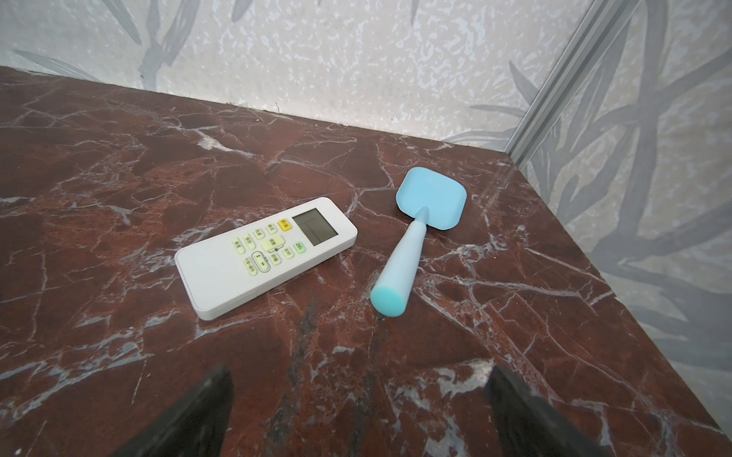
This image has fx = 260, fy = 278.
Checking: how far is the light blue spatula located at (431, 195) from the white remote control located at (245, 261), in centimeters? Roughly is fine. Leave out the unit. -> 20
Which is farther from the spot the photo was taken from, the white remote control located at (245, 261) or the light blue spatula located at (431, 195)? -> light blue spatula
